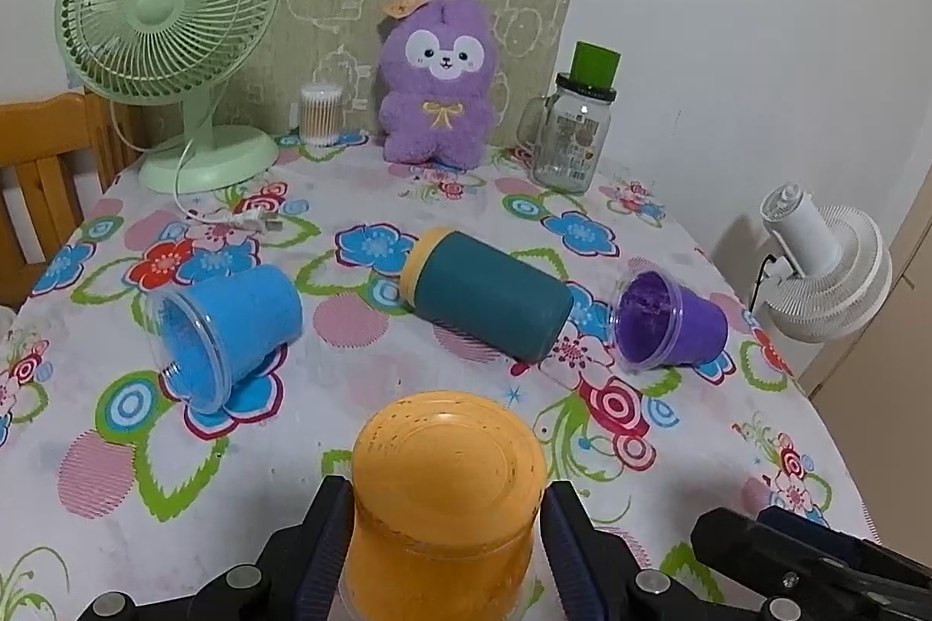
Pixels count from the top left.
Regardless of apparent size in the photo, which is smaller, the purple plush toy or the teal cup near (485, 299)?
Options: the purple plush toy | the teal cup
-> the teal cup
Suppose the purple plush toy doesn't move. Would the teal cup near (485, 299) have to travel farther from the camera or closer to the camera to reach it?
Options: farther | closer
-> farther
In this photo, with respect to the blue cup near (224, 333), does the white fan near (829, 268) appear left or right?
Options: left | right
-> right
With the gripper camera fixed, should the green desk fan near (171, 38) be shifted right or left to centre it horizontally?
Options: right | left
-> right
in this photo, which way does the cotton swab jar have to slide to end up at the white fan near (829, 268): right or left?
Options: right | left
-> right
